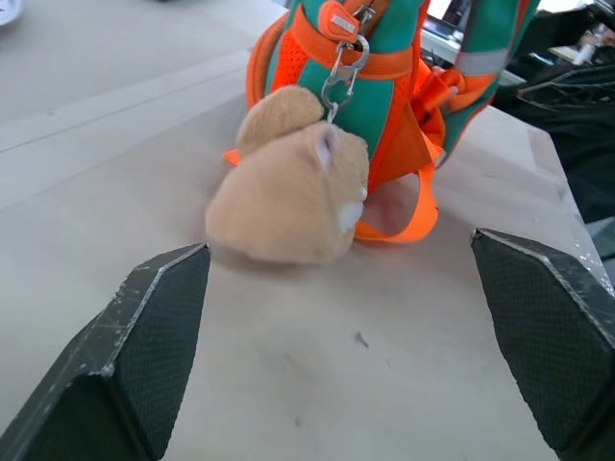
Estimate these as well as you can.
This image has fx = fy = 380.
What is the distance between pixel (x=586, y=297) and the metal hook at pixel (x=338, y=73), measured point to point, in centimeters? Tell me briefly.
approx 15.7cm
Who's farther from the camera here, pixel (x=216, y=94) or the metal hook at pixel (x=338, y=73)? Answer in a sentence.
Pixel (x=216, y=94) lies farther out.
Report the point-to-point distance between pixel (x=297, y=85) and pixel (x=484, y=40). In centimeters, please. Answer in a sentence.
The distance is about 13.6cm.
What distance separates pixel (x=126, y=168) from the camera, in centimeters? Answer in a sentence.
It's roughly 22.9cm from the lens.
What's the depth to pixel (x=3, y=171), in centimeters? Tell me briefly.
19.7cm or so.
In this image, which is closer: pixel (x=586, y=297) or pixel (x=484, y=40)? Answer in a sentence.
The closer one is pixel (x=586, y=297).
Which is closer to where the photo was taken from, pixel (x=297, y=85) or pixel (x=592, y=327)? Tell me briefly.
Pixel (x=592, y=327), by the look of it.
